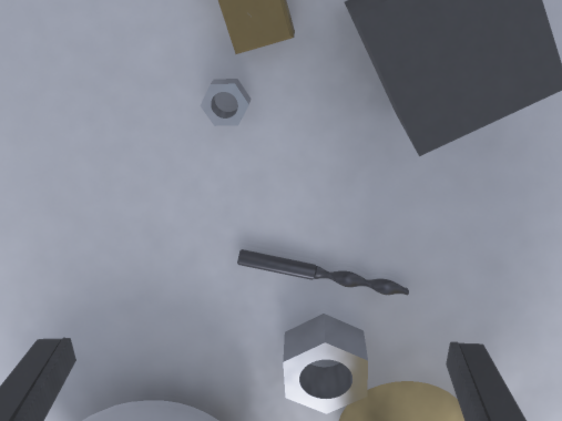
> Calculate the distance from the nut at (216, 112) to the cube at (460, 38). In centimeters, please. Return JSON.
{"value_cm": 9.3}
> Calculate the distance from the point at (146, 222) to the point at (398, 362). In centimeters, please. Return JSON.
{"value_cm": 14.2}
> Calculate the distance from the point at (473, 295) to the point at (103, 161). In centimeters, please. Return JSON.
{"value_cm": 17.6}
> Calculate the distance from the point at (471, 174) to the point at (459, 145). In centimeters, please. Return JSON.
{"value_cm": 1.4}
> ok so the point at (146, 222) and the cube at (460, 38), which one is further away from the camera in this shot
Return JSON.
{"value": "point at (146, 222)"}
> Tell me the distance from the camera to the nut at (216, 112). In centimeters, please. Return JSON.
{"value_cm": 19.4}
